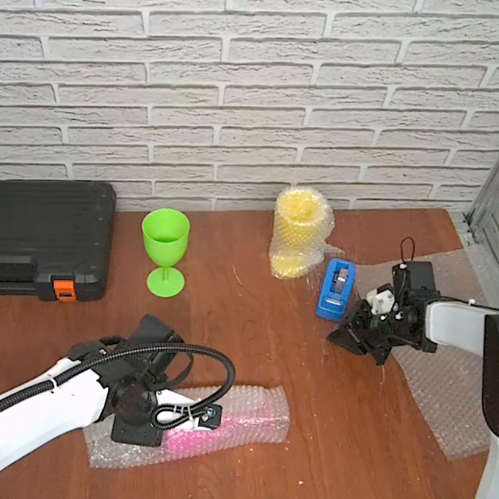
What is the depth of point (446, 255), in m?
1.156
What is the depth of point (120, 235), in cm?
120.1
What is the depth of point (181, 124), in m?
1.101
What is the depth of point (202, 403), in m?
0.743
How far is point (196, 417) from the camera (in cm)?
74.1
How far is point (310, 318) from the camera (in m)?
1.066
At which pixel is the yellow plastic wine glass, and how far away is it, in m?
(300, 212), 1.053 m
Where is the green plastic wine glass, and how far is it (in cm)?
(165, 232), 103.3 cm
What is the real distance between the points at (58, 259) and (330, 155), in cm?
59.0
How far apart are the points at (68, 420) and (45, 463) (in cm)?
37.1
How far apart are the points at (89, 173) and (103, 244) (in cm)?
19.0
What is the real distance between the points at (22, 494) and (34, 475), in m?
0.032
